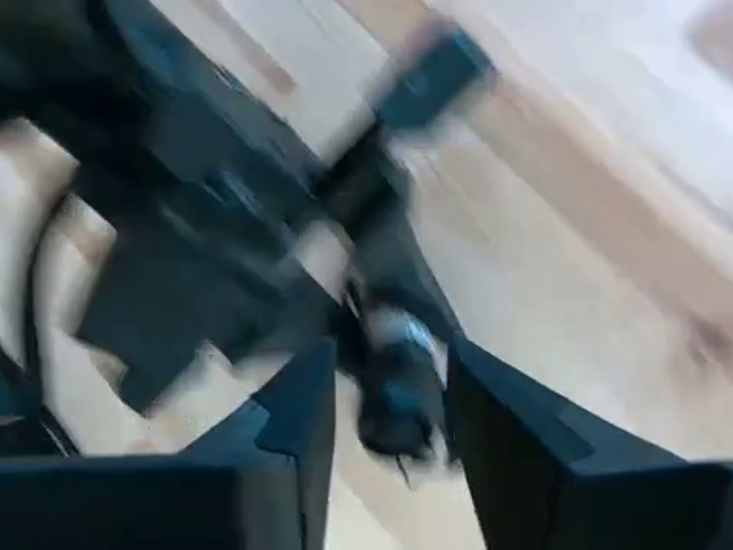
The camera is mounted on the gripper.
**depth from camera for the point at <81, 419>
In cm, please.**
32 cm

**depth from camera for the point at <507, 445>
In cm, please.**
7 cm

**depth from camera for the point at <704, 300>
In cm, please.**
22 cm

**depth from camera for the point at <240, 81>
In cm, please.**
27 cm

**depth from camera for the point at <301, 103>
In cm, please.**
27 cm

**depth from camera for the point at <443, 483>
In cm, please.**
26 cm

